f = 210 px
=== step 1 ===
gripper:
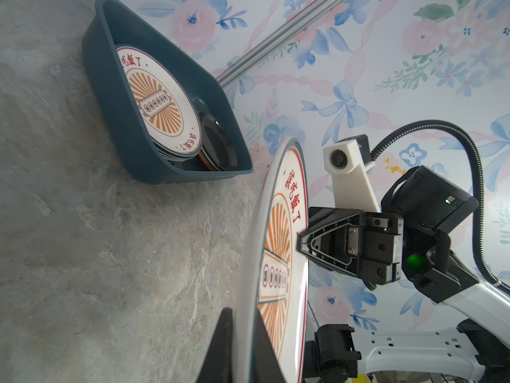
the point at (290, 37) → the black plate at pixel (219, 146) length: 463 mm
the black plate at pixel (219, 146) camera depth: 516 mm
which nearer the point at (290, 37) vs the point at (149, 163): The point at (149, 163)
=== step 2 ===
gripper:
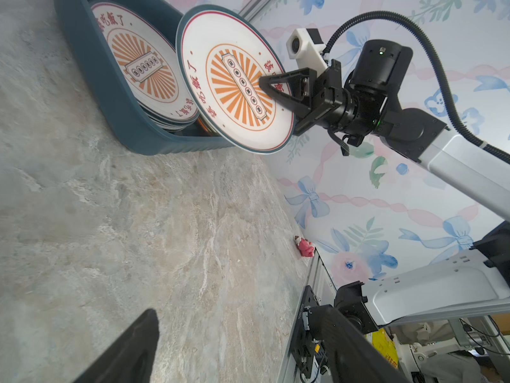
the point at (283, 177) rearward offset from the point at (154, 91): 451 mm
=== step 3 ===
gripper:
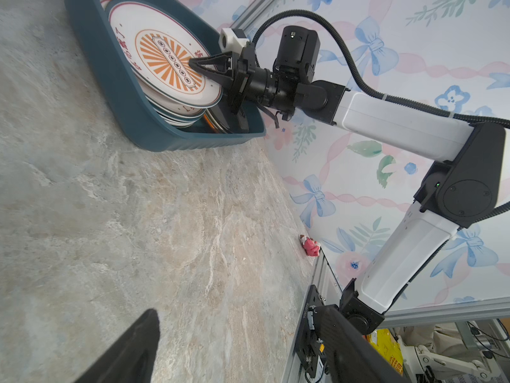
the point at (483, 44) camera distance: 531 mm
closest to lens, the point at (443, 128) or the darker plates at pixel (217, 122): The point at (443, 128)
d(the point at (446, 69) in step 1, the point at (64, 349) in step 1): 920 mm
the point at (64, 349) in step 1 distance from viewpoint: 165 mm
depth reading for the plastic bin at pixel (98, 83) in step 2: 240 mm
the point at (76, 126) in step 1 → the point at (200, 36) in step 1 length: 465 mm
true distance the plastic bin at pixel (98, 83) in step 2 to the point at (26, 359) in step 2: 250 mm
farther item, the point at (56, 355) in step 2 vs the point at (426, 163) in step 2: The point at (426, 163) in step 2
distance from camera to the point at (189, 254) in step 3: 285 mm
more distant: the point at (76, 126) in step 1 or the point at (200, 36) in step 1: The point at (200, 36) in step 1
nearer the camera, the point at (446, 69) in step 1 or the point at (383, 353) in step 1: The point at (383, 353) in step 1
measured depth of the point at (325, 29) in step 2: 636 mm
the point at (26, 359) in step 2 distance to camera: 140 mm
